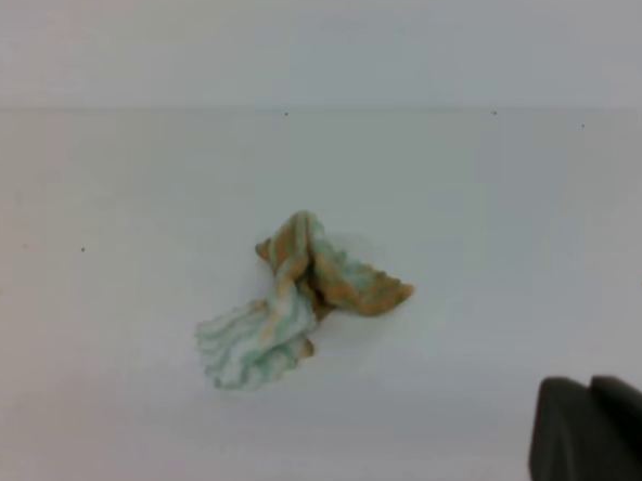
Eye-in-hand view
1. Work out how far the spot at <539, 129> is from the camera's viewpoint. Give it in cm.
56.3 centimetres
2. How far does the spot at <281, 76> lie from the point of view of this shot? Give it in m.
0.576 metres
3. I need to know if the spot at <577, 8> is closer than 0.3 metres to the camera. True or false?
false
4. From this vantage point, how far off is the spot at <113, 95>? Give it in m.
0.591 metres
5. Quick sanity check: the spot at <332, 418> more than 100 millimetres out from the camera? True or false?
true
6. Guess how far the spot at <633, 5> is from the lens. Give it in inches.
20.4 inches
